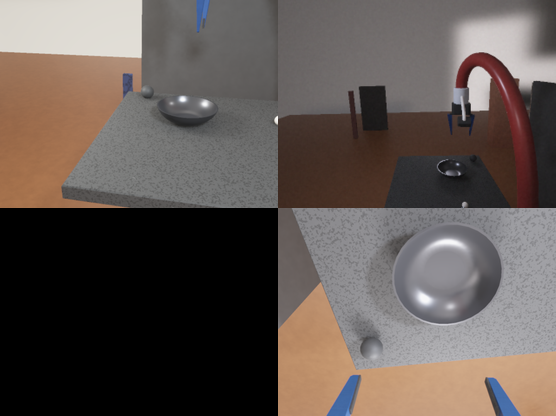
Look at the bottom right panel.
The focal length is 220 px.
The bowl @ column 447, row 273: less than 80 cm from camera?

Yes

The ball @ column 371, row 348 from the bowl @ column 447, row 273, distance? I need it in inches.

About 7.4 in apart.

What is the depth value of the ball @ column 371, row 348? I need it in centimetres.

38.6 cm.

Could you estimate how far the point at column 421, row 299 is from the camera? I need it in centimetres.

The point at column 421, row 299 sits about 35.7 cm away.

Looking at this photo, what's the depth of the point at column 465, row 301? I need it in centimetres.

Roughly 35.8 cm from the viewpoint.

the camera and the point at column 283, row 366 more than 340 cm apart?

No

